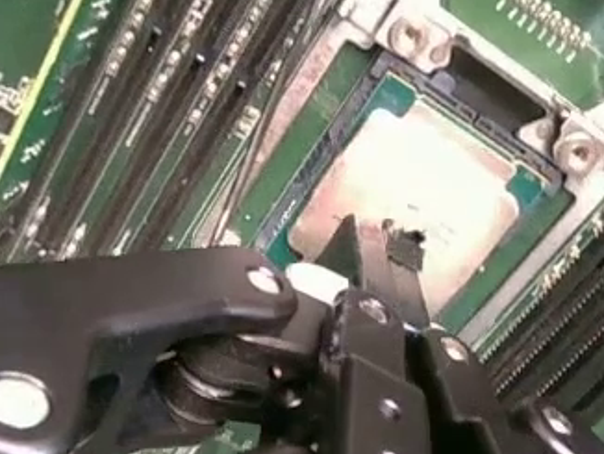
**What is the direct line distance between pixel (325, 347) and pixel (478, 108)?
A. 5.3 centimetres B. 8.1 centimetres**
B. 8.1 centimetres

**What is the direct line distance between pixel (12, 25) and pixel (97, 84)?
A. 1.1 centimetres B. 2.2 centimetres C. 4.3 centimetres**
B. 2.2 centimetres

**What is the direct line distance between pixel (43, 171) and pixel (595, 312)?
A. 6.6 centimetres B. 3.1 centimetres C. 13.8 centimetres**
C. 13.8 centimetres

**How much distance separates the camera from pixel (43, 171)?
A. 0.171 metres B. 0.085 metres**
A. 0.171 metres

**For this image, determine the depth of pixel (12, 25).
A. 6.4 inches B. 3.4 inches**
A. 6.4 inches

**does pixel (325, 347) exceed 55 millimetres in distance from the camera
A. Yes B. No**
A. Yes

